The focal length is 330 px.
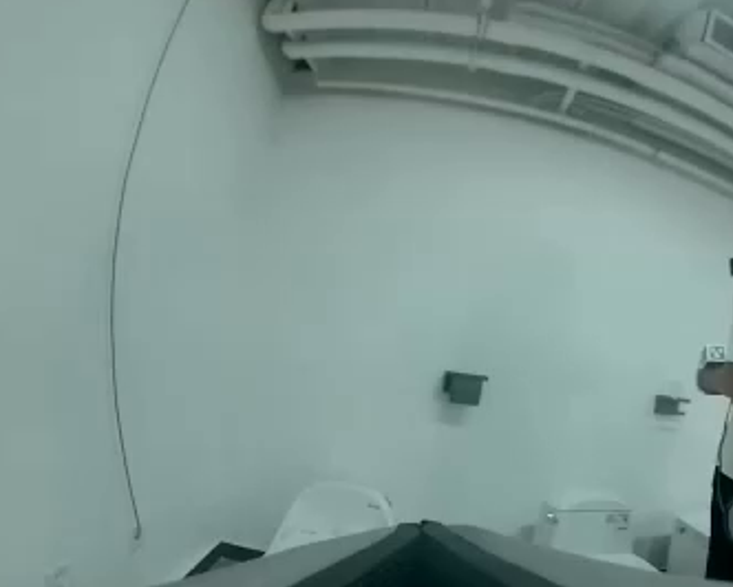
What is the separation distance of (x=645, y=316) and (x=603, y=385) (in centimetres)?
44.4

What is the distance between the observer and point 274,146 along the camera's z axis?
1.77 metres

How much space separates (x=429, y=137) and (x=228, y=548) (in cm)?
235.3

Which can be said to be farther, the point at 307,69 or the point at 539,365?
the point at 307,69

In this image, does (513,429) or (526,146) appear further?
(526,146)

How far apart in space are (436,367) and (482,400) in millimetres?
264

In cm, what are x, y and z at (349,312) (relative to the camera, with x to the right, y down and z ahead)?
(-7.6, 8.4, 154.0)

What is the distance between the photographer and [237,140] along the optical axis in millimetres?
1479

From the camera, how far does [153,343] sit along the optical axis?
106.0 cm

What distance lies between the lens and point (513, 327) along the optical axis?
1443 millimetres

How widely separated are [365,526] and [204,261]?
47.88 inches

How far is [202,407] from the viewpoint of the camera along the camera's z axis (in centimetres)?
133.2

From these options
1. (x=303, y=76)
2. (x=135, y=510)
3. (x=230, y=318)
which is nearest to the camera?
(x=135, y=510)

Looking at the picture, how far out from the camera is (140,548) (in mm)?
859

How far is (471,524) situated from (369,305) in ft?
3.76

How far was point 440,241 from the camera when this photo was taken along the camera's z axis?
1563 mm

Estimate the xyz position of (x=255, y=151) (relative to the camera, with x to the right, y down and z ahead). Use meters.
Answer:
(-0.556, -0.717, 1.645)

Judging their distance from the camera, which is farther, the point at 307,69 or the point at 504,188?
the point at 307,69

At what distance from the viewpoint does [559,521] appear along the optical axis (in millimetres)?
959

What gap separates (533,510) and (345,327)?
1.27m

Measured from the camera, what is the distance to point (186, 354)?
4.069ft

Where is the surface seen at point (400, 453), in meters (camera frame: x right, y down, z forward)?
(0.145, 0.719, 1.383)

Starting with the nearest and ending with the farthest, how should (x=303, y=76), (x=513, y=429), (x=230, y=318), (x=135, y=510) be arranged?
(x=135, y=510) < (x=513, y=429) < (x=230, y=318) < (x=303, y=76)
